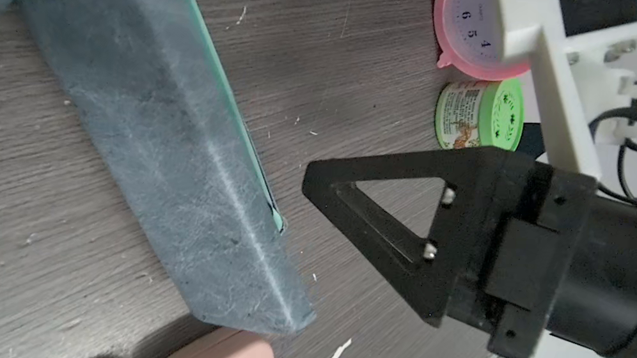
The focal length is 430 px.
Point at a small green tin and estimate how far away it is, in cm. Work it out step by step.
Position in the image: (481, 114)
Opposite edges: (433, 115), (523, 115)
Apparent span = 523 - 433 = 90 px
True span ≈ 8.0 cm
Distance = focal length * true span / apparent span = 430 * 8.0 / 90 = 38.2 cm
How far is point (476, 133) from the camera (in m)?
0.37
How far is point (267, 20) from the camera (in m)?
0.26
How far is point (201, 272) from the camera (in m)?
0.20
